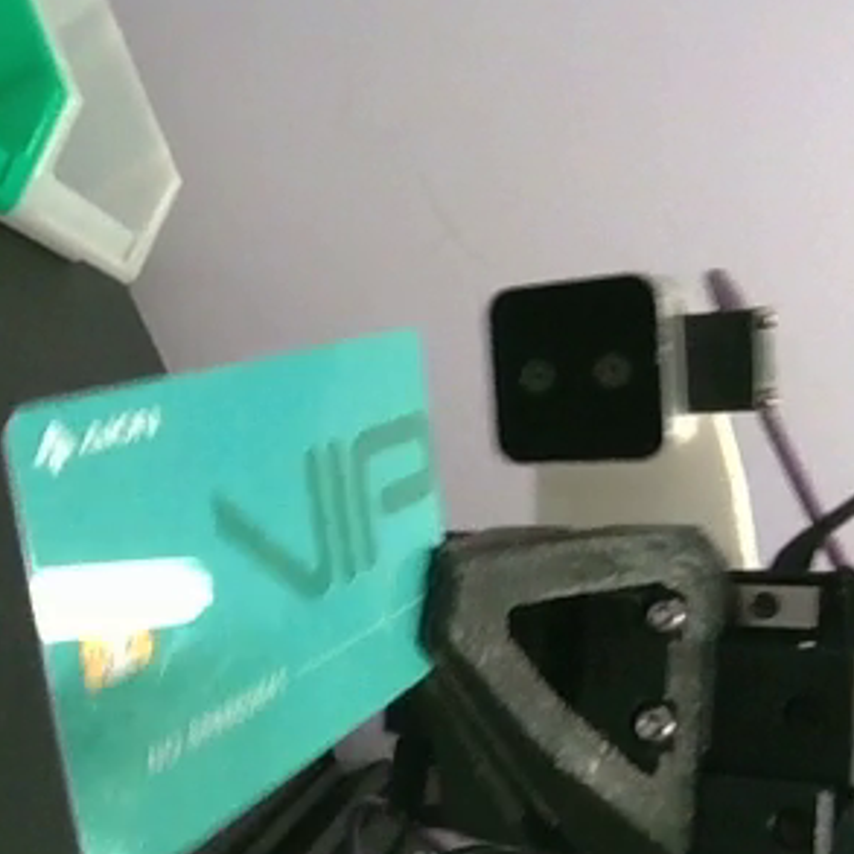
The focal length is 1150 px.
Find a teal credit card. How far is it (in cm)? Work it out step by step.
Pixel: (234, 523)
Edge pixels: (205, 372), (285, 775)
Size in pixels = sqrt((285 - 205)^2 + (775 - 372)^2) = 411 px
True size ≈ 5.2 cm
Distance = focal length * true size / size in pixels = 1150 * 5.2 / 411 = 14.5 cm
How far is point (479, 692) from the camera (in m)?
0.180
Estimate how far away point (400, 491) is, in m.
0.172
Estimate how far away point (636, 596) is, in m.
0.219
